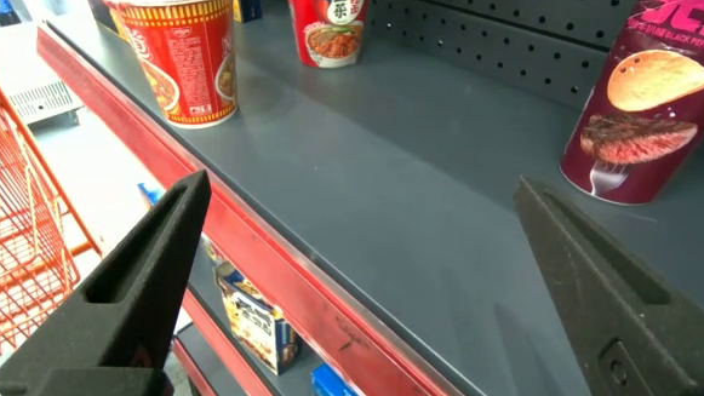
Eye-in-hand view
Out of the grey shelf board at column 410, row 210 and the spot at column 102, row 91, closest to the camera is the grey shelf board at column 410, row 210.
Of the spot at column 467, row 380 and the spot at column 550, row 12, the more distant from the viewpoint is the spot at column 550, row 12.
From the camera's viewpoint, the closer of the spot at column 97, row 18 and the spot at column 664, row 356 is the spot at column 664, row 356.
